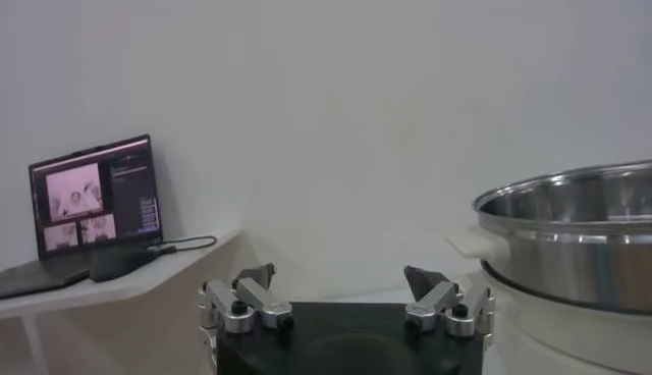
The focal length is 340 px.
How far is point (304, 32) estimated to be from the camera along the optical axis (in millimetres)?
730

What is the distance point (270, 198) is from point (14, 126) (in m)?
0.746

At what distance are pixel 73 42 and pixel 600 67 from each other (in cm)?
118.1

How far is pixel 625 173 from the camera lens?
17.37 inches

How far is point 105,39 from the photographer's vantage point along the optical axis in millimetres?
822

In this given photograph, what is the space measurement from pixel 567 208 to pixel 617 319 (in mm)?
246

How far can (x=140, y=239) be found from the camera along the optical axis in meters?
0.777

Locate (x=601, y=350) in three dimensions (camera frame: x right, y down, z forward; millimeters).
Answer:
(229, 134, 277)

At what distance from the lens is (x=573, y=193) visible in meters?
0.468

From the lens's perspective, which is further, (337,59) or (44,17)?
(44,17)

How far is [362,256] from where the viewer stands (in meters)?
0.747

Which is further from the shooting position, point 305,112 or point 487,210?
point 305,112

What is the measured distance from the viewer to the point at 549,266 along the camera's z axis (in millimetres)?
292

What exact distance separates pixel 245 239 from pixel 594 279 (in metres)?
0.671

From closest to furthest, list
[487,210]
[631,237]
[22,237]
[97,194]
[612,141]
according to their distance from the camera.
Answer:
[631,237], [487,210], [612,141], [97,194], [22,237]

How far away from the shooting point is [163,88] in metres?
0.805

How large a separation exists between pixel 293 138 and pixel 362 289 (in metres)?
0.374

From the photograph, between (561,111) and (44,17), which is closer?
(561,111)

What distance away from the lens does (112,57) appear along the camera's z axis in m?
0.824

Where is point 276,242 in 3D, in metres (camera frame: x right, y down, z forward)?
(-0.119, 0.123, 0.781)

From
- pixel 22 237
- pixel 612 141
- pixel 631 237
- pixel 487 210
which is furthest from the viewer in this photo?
pixel 22 237

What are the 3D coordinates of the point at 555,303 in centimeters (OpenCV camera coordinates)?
(20.0, 10.0, 29.1)

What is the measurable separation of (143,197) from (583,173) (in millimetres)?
856
